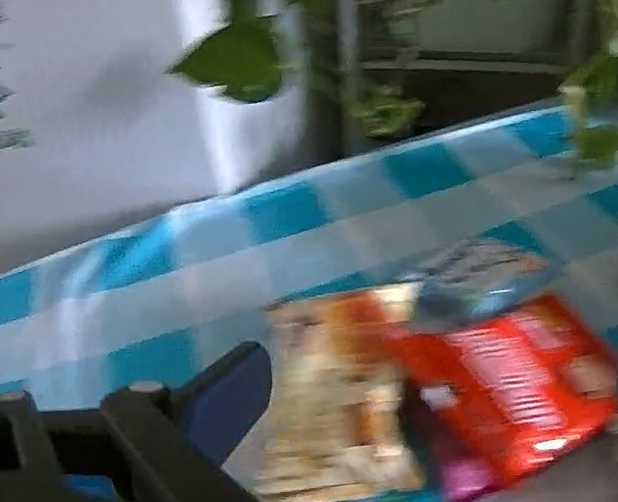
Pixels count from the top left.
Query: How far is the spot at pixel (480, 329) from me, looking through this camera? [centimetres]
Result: Roughly 29 centimetres.
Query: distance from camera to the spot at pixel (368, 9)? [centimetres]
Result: Depth: 68 centimetres.
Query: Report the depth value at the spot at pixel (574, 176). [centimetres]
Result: About 44 centimetres from the camera.
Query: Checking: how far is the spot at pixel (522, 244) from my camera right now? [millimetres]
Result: 391 millimetres or so.
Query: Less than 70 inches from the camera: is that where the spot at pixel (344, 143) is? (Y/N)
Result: Y
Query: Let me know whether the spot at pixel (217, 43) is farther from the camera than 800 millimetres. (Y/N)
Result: N
